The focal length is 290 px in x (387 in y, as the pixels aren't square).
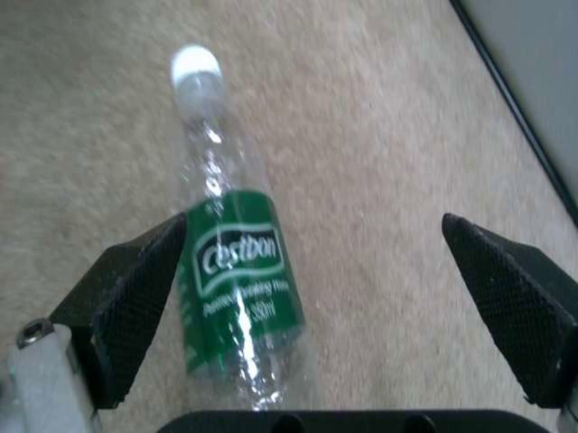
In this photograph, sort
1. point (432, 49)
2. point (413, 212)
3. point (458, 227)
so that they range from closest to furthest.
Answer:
point (458, 227) < point (413, 212) < point (432, 49)

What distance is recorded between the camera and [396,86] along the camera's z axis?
35.8 centimetres

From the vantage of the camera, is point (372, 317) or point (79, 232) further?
point (372, 317)

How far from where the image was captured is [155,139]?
218 millimetres

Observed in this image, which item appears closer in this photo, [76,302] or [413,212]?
[76,302]

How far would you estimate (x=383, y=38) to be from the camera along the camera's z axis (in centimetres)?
38.6

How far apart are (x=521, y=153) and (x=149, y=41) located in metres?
0.52

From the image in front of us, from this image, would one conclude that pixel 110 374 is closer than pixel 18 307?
Yes

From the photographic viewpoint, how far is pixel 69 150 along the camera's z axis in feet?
0.64

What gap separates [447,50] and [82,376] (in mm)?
532

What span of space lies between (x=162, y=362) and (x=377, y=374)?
0.527 feet

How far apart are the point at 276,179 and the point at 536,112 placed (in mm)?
475

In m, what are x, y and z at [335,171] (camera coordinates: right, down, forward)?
(0.042, -0.032, 0.273)

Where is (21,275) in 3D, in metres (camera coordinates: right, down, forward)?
(-0.162, 0.026, 0.176)

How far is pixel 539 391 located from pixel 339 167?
21.3cm

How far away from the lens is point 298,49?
309 mm

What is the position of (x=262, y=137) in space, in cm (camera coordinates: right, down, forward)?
(-2.4, -5.2, 25.6)

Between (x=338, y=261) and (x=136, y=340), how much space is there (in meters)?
0.19

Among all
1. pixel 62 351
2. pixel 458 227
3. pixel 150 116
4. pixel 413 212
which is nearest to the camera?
pixel 62 351

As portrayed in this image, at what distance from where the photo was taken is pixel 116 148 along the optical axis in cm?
20.7

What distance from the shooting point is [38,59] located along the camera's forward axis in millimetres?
202

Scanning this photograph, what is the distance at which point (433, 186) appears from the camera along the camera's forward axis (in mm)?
327

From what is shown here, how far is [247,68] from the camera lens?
0.896 feet
